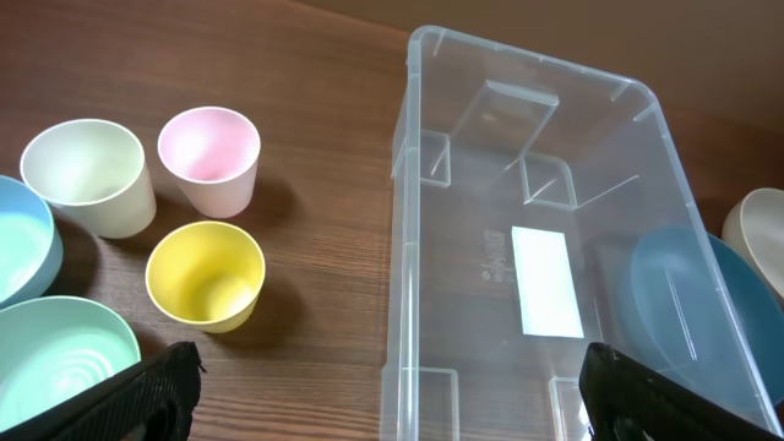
Prompt: is the blue bowl at x=31, y=244 more right than the gripper fingers
Response: No

Prompt: how far do the fingers have to go forward to get to the blue bowl at x=31, y=244
Tell me briefly.
Response: About 8.3 inches.

